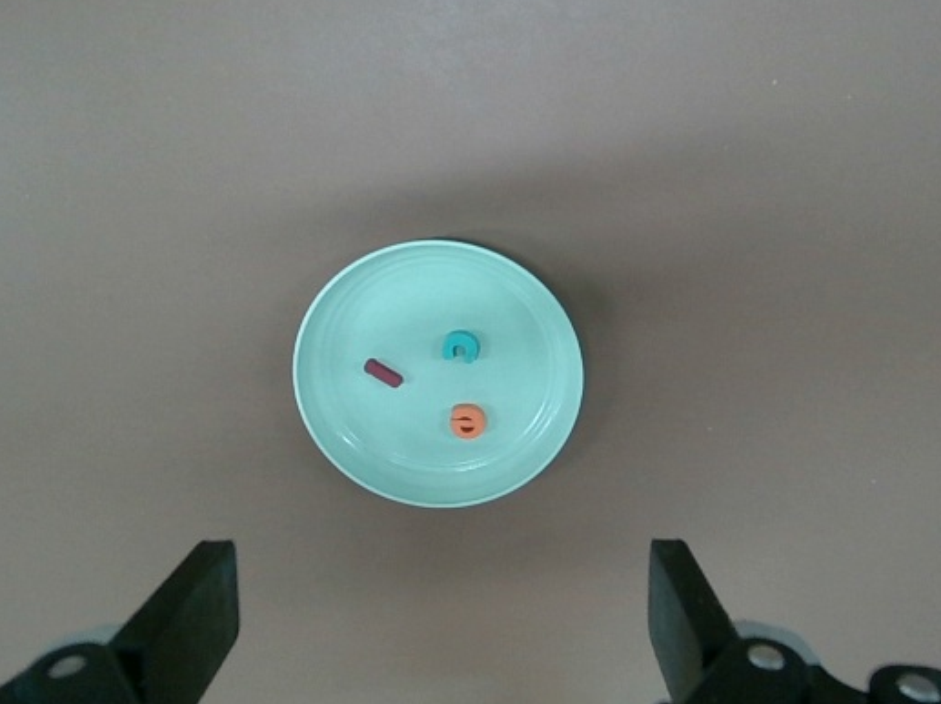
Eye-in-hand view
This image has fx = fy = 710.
[INFO] forward reach from the fingertips to the blue plate located at [388, 310]: 326 millimetres
[INFO] finger alignment to the blue plate located at [388, 310]: 60 millimetres left and 20 millimetres up
